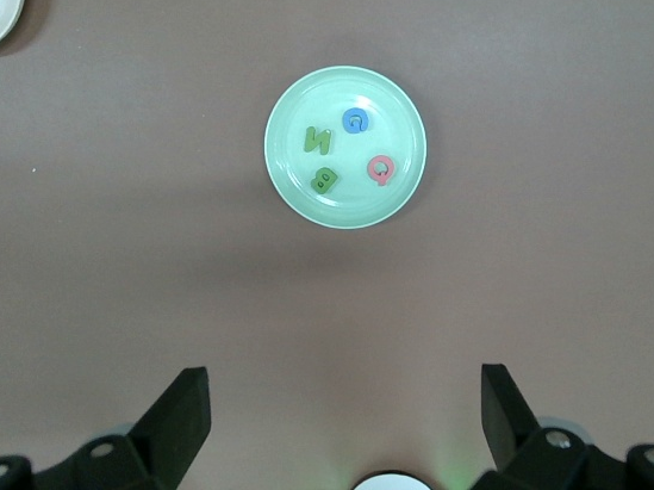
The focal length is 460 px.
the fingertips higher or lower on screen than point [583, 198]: lower
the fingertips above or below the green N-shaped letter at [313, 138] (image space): below
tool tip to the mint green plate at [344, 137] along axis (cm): 43.2
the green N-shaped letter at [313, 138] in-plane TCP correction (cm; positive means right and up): [-6.3, +9.5]
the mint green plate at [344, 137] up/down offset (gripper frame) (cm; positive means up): +9.6
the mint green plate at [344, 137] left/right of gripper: left
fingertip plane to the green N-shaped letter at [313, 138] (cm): 43.3
